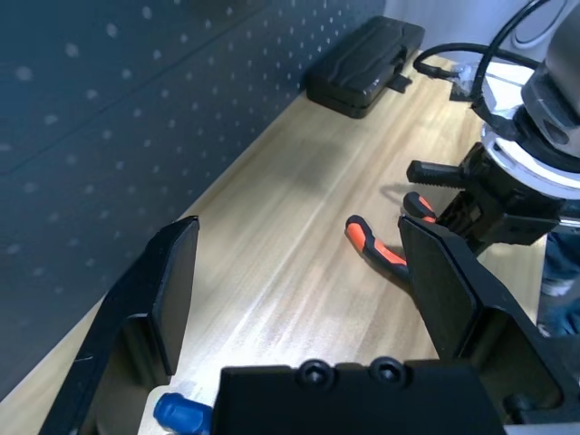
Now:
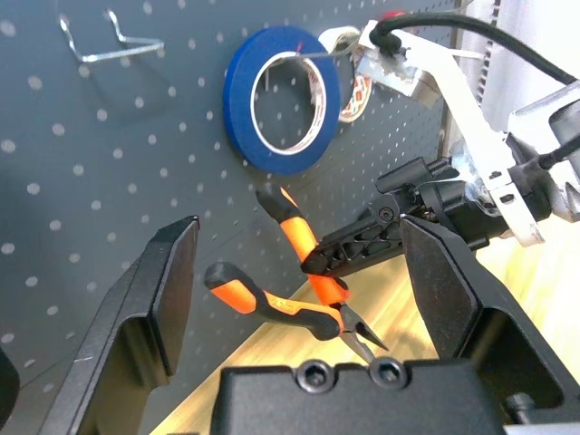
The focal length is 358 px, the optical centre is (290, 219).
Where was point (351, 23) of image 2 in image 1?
out of view
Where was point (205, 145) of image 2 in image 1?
out of view
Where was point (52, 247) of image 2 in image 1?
out of view
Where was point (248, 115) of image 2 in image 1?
out of view
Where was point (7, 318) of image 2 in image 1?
out of view
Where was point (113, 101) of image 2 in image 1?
out of view
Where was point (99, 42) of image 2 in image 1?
out of view
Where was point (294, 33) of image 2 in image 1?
out of view
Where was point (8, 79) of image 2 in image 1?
out of view
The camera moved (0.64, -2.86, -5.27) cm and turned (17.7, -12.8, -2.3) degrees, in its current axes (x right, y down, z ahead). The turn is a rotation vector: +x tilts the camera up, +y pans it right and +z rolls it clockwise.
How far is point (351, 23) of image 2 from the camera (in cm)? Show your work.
Same point in image 1: out of view, so can't triangulate
Depth ≈ 36.0 cm
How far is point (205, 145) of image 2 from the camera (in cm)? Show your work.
Same point in image 1: out of view, so can't triangulate
Depth ≈ 26.6 cm
